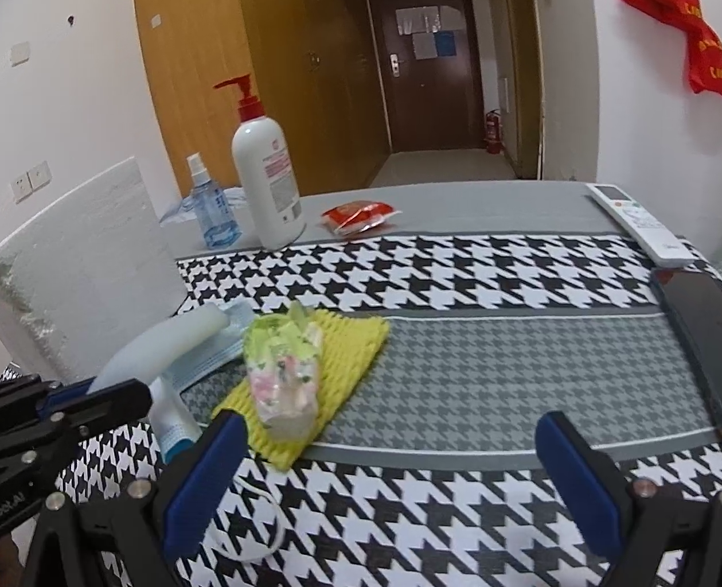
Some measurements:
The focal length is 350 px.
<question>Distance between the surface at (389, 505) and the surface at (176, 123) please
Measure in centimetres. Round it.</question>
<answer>Approx. 178 cm.</answer>
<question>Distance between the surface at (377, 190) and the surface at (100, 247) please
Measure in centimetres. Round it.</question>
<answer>Approx. 37 cm.</answer>
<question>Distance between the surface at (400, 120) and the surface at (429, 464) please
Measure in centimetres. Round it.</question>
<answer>Approx. 388 cm.</answer>
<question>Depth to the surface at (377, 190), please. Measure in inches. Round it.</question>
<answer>Approx. 19 in.</answer>
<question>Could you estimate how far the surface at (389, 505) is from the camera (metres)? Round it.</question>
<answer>Approx. 0.14 m.</answer>
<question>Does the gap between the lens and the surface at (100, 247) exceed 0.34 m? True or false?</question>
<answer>False.</answer>
